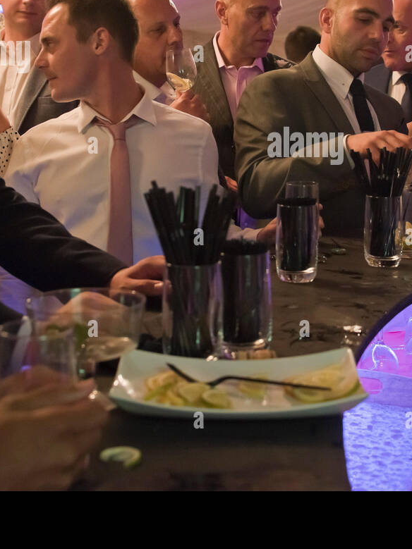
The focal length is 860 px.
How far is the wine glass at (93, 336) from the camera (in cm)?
158.0
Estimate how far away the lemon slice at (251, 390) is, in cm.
145.3
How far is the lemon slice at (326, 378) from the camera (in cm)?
145.4
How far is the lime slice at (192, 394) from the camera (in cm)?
140.9
